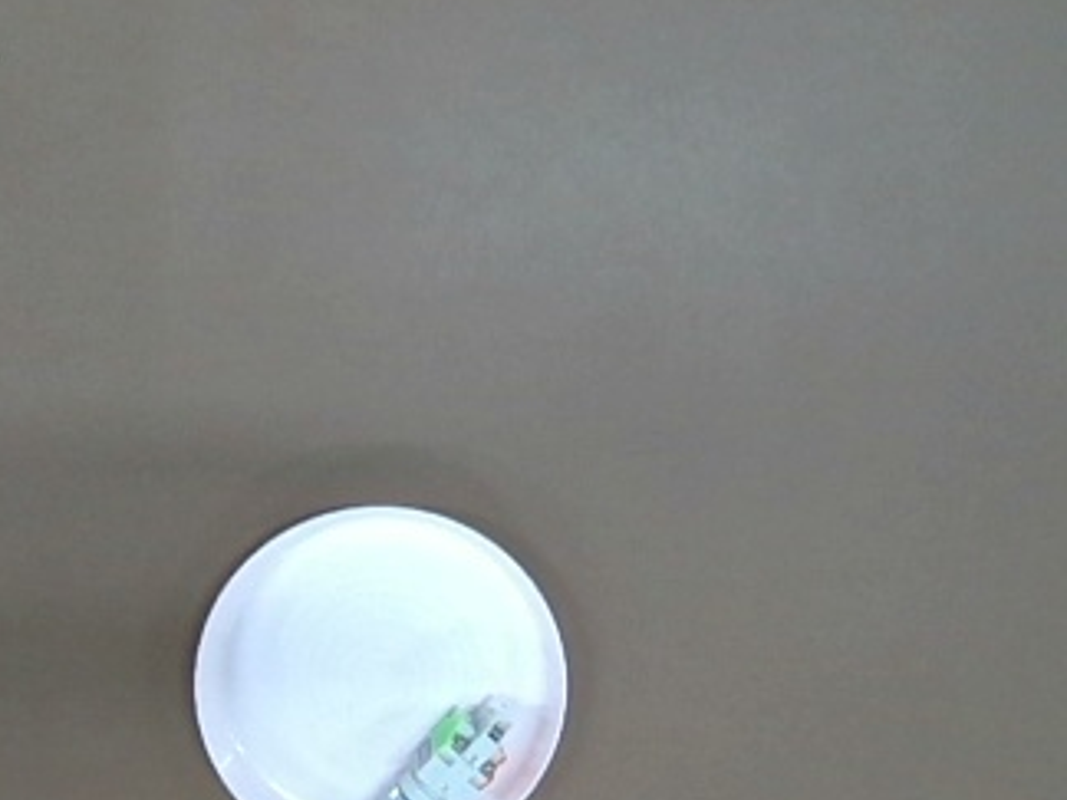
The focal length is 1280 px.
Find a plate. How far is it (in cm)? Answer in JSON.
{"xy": [377, 617], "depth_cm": 63.9}
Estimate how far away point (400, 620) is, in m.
0.640
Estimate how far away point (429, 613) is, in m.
0.639
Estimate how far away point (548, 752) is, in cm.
63.6
